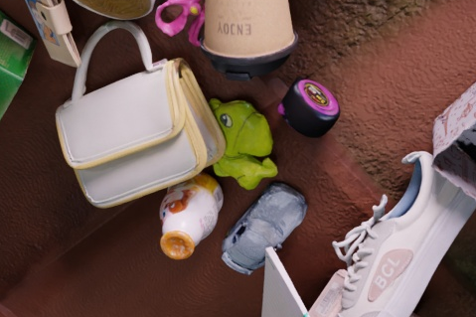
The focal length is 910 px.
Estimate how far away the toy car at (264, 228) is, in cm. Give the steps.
Edge pixels: (297, 190), (228, 267)
Actual size ≈ 11.3 cm
Apparent size = √((297 − 228)² + (267 − 190)²) = 103 px
Depth = focal length × actual size / apparent size = 910 × 11.3 / 103 = 99.8 cm
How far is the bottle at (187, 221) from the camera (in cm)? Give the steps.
Edge pixels: (202, 173), (174, 259)
Actual size ≈ 9.6 cm
Apparent size = √((202 − 174)² + (259 − 173)²) = 90 px
Depth = focal length × actual size / apparent size = 910 × 9.6 / 90 = 97.1 cm
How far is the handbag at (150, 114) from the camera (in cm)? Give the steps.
Edge pixels: (98, 28), (176, 184)
Actual size ≈ 18.0 cm
Apparent size = √((176 − 98)² + (184 − 28)²) = 174 px
Depth = focal length × actual size / apparent size = 910 × 18.0 / 174 = 94.1 cm
